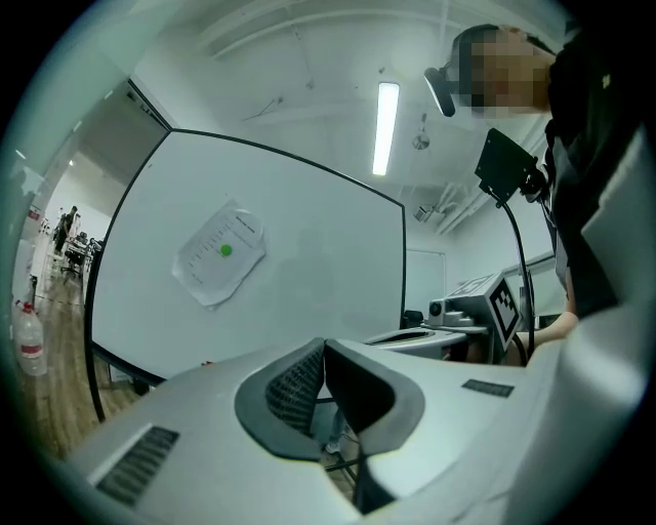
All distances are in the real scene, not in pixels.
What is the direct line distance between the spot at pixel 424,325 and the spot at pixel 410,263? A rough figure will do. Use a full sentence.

In the real scene, the spot at pixel 424,325 and the spot at pixel 410,263 are separated by 3.1 m, point to point.

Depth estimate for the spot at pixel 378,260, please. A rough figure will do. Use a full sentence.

The distance from the camera to the spot at pixel 378,260 comes out to 0.6 m.

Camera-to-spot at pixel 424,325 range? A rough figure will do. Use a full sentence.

In camera coordinates, the spot at pixel 424,325 has a depth of 0.2 m.

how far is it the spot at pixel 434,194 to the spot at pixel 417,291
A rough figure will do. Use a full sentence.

Taking depth into account, the spot at pixel 434,194 and the spot at pixel 417,291 are 2.0 m apart.

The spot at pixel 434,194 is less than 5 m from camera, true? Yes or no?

Yes.

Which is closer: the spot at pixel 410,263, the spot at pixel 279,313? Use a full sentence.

Checking the spot at pixel 410,263 against the spot at pixel 279,313, the one with less depth is the spot at pixel 279,313.

